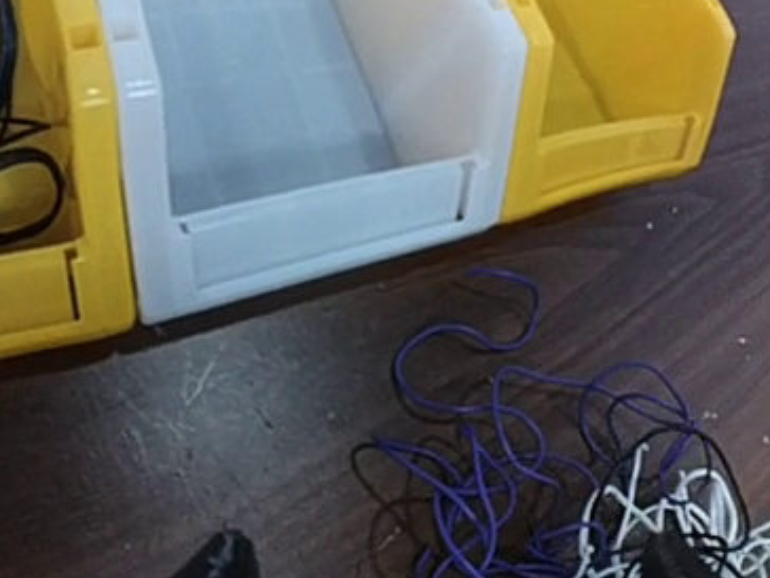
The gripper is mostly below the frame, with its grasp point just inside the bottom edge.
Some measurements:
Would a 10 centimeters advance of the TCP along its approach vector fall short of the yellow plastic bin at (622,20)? Yes
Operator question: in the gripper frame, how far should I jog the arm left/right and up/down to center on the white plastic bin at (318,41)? Left: 5.2 centimeters, up: 3.2 centimeters
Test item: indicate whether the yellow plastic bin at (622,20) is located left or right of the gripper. Right
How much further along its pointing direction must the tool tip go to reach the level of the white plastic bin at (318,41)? 20.9 centimeters
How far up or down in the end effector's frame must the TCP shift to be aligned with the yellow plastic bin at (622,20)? Up: 3.4 centimeters
